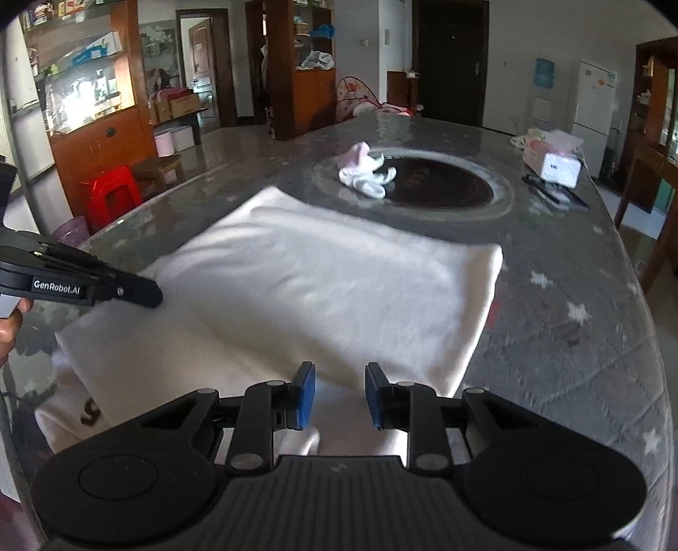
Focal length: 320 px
The depth of pixel (263, 220) is 0.33 metres.
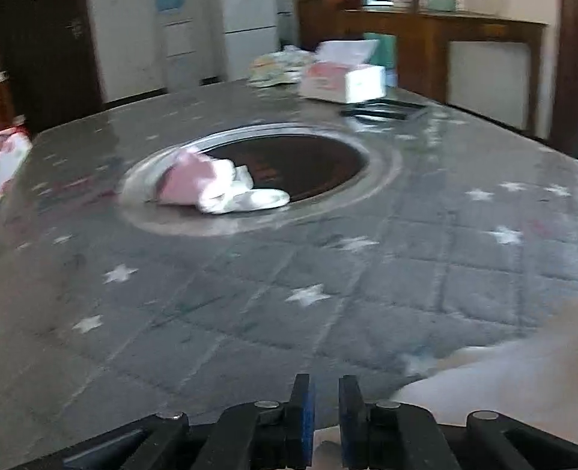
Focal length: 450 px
The depth of pixel (73, 393) is 0.22 metres.
